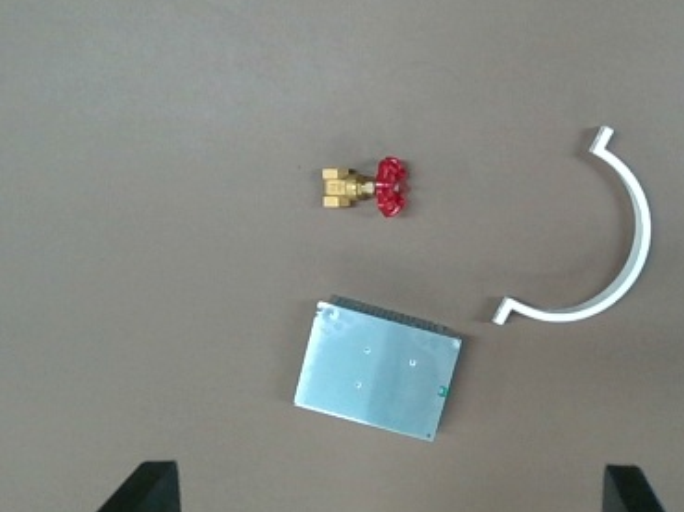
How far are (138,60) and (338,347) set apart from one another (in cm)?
31.3

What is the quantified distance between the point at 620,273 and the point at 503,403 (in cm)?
16.3

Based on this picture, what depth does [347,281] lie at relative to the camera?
2.195 feet

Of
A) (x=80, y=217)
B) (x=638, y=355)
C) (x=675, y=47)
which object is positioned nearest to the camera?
(x=675, y=47)

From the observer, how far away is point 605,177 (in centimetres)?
61.9

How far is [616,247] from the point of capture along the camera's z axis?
627 millimetres

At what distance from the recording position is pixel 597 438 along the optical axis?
2.154ft

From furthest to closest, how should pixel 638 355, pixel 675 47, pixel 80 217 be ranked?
pixel 80 217
pixel 638 355
pixel 675 47

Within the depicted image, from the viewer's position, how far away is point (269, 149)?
66.1cm

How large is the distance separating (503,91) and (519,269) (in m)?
0.161

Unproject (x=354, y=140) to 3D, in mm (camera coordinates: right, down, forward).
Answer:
(13, -104, 648)

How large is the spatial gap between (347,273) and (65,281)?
26.4cm

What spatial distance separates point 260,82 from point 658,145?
14.21 inches

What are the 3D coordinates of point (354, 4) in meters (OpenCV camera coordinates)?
(0.012, -0.222, 0.629)

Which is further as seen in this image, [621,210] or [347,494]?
[347,494]

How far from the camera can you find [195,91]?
0.662 metres

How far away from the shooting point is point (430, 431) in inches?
25.25

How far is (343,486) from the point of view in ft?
2.299

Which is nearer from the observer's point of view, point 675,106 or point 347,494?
point 675,106

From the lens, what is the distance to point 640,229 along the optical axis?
60.3 cm

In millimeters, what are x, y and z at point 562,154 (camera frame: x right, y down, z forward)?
(197, -90, 622)

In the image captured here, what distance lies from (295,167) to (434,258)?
0.151 m

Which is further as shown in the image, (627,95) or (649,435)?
(649,435)
